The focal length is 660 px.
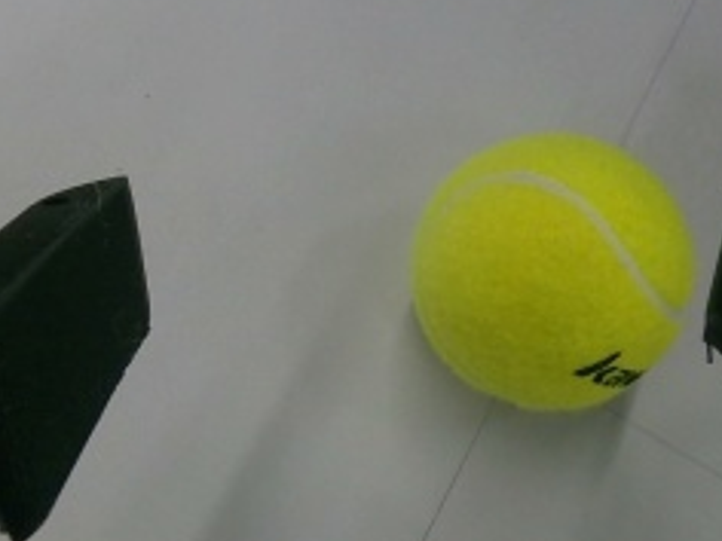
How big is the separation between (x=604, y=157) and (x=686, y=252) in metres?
0.027

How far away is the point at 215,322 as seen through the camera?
7.16 inches

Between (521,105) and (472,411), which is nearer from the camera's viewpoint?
(472,411)

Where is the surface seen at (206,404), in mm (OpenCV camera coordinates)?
(-40, 35, 173)

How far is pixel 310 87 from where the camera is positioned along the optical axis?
8.53 inches

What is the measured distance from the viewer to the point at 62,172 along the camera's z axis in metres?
0.195

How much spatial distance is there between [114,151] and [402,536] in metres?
0.137

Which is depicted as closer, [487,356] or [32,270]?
[32,270]

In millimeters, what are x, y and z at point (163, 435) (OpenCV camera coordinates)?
(-50, 42, 169)

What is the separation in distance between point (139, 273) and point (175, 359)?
0.085m

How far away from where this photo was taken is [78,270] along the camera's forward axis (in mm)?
81

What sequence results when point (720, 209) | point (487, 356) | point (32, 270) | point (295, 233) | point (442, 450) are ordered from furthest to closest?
point (720, 209), point (295, 233), point (442, 450), point (487, 356), point (32, 270)

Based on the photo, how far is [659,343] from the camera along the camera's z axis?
5.50 inches

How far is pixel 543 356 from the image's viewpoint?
136 millimetres

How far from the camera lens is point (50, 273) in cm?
7.6

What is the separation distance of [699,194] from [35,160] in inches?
8.24

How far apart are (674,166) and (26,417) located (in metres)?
0.212

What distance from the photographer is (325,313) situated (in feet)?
0.612

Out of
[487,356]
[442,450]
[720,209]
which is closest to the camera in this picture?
[487,356]

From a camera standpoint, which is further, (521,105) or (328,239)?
(521,105)

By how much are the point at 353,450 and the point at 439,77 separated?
0.127 meters

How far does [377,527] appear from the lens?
16.5cm

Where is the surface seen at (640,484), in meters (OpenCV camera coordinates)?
(0.076, 0.058, 0.177)
